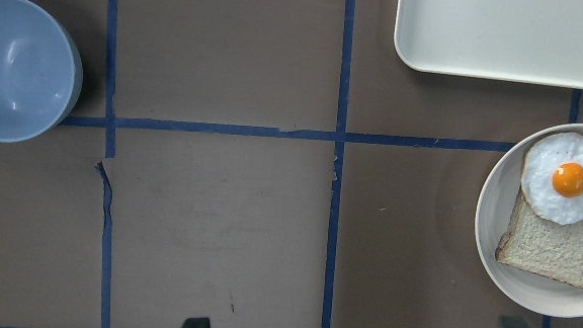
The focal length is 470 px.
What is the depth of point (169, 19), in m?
0.478
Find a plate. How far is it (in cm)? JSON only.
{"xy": [546, 296], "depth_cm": 48.9}
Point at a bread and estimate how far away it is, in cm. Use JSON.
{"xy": [568, 254], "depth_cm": 48.2}
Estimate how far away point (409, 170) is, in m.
0.493
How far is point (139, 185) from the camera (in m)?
0.496
